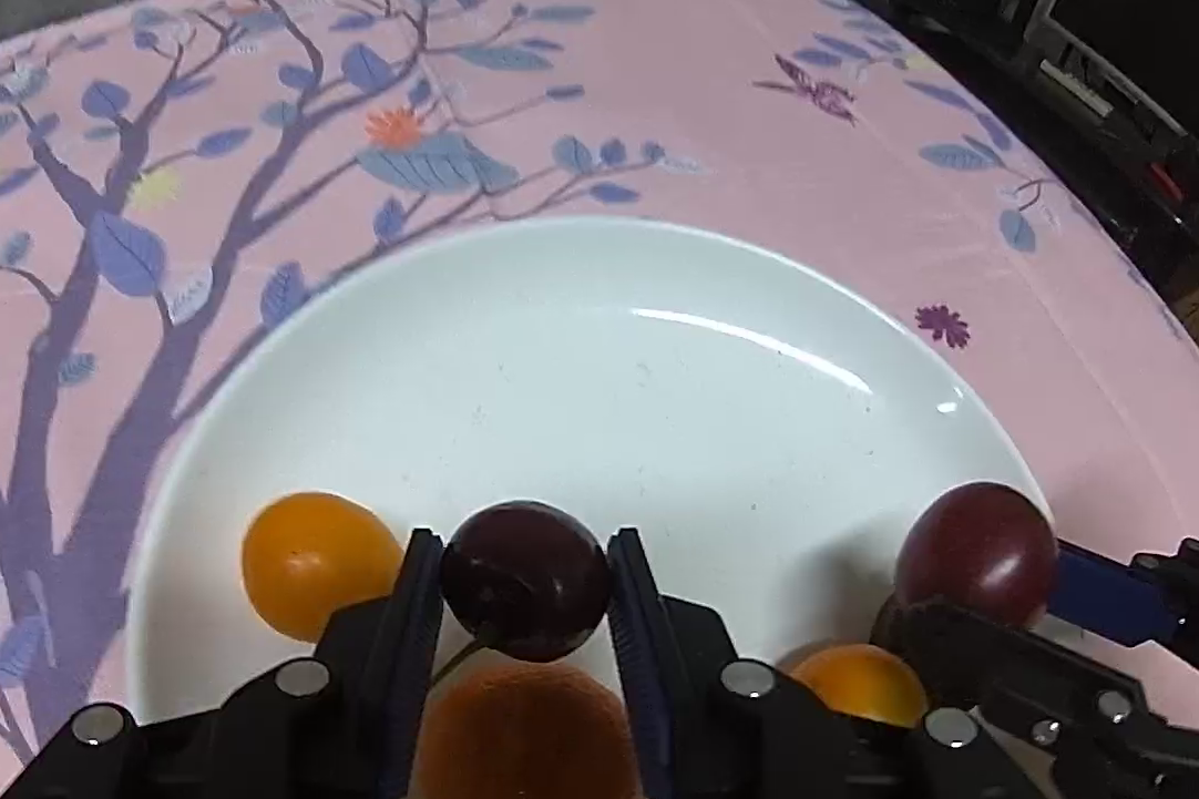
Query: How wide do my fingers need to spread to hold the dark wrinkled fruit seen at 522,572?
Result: 28 mm
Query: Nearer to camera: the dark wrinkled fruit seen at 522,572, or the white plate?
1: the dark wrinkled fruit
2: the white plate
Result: 1
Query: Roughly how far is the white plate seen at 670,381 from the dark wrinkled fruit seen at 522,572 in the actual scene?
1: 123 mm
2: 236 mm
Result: 1
